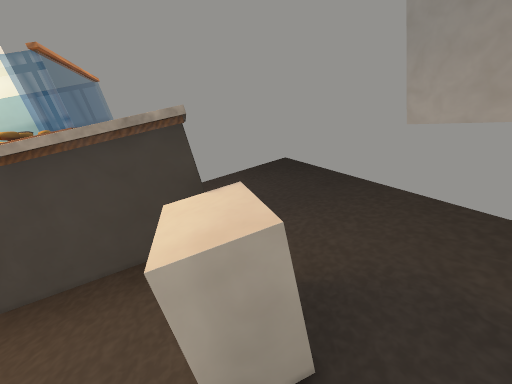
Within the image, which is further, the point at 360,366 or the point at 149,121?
the point at 149,121

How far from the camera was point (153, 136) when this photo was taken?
5.128ft

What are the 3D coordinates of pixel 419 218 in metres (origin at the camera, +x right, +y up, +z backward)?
(1.099, -0.178, -1.493)

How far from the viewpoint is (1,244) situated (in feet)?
4.809

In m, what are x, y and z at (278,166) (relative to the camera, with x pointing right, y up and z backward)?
(0.370, 0.419, -3.651)

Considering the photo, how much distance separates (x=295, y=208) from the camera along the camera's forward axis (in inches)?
81.19

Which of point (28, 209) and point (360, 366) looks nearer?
point (360, 366)

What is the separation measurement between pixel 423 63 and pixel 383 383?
485.1cm

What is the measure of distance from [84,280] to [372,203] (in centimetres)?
233.0

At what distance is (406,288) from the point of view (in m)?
1.025

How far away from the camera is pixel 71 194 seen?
150.9 centimetres

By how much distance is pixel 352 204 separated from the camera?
1.884 meters

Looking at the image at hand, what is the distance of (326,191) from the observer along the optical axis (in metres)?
2.262

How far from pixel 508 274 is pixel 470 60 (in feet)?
12.330

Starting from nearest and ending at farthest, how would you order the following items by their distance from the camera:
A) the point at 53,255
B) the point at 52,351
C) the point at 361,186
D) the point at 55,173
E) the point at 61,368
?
1. the point at 61,368
2. the point at 52,351
3. the point at 55,173
4. the point at 53,255
5. the point at 361,186

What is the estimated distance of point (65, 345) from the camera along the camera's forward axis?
1173mm

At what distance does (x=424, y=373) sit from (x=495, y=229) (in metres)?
1.020

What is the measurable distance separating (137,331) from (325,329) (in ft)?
3.093

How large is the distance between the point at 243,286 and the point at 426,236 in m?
1.263

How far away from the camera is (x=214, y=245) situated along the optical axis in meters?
0.557

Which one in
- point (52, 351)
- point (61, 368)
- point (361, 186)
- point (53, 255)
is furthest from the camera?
point (361, 186)

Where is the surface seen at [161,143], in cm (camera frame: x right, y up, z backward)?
(-67.7, 34.7, -159.0)

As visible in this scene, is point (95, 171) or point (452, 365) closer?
point (452, 365)
